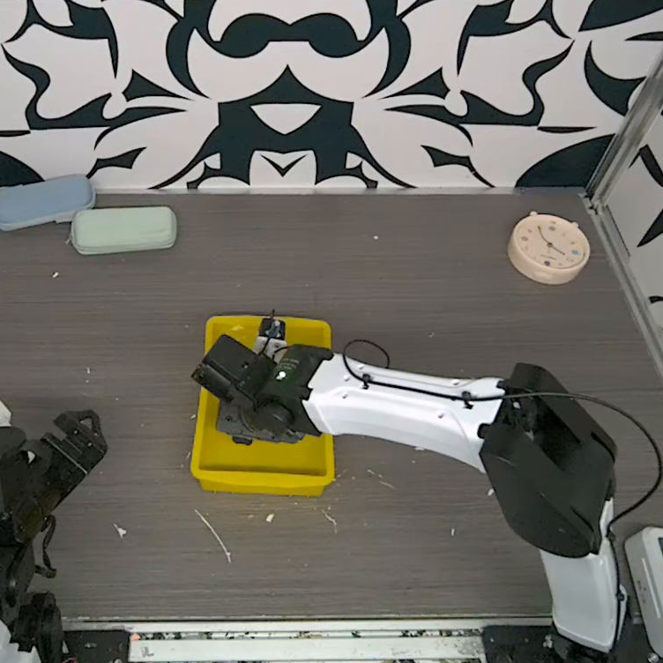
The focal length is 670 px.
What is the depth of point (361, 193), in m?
1.277
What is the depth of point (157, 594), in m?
0.810
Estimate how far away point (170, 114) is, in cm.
115.8
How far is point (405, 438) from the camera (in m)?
0.581
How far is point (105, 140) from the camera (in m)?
1.194
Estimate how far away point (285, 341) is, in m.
0.837
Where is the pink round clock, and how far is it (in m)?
(545, 249), 1.121 m
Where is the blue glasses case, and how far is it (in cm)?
(27, 204), 119.0 cm
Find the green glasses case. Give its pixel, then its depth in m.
(106, 229), 1.143 m
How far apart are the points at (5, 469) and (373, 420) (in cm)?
34.1
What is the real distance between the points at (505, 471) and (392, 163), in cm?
83.5
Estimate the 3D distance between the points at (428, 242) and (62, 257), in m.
0.636
